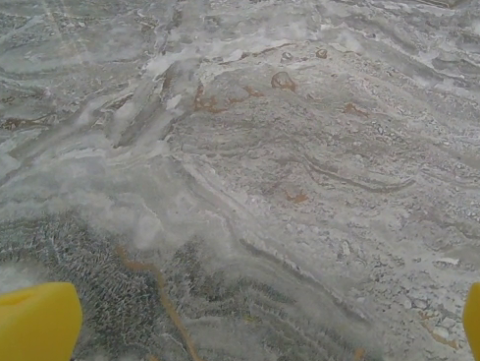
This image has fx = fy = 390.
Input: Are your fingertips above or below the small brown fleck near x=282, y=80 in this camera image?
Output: below
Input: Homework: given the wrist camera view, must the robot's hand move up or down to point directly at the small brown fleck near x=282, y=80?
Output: up
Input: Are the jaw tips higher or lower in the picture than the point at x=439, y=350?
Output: higher
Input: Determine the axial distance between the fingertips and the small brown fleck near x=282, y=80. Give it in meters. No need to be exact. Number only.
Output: 0.15
